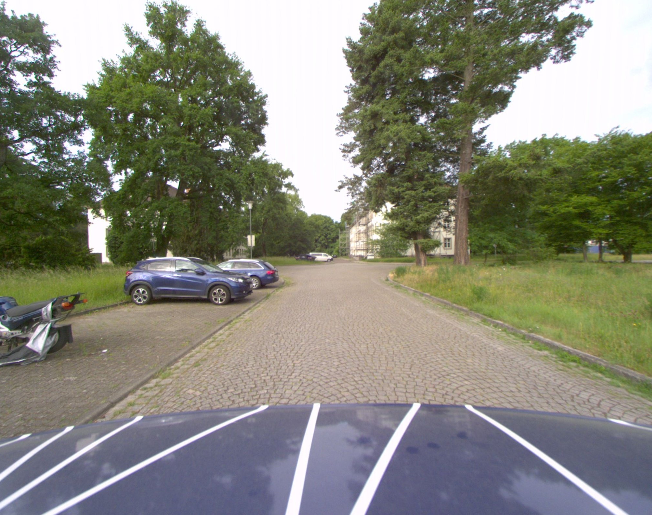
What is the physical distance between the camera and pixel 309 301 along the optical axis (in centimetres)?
1066

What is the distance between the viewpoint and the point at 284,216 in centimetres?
6315

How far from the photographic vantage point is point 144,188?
26.9 m

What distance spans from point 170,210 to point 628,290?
2896cm

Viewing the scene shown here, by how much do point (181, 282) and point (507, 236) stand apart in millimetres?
19099

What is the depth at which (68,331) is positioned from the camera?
4.71m

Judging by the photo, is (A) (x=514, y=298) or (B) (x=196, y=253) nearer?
(A) (x=514, y=298)

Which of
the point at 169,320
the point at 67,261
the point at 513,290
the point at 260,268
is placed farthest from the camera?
the point at 67,261

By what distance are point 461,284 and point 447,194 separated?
468 inches

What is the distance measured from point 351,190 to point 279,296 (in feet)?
50.9

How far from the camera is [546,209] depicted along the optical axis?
86.9 ft

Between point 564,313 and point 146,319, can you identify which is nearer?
point 564,313

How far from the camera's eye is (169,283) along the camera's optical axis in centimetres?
947

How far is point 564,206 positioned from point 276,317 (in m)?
28.3

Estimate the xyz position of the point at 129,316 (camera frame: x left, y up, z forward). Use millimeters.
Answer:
(5731, -1715, 8476)

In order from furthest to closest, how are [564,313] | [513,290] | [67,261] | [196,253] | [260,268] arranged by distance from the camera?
[196,253] > [67,261] > [260,268] > [513,290] > [564,313]

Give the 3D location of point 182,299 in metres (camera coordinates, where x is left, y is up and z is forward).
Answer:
(4.69, -1.36, 9.51)

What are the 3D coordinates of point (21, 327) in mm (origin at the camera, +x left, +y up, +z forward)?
(4656, -1073, 4396)

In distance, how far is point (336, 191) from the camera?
26680 millimetres

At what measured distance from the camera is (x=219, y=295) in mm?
9624

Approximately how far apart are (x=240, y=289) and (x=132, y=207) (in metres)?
32.0

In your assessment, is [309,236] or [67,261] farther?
[309,236]

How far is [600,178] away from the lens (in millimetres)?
24273
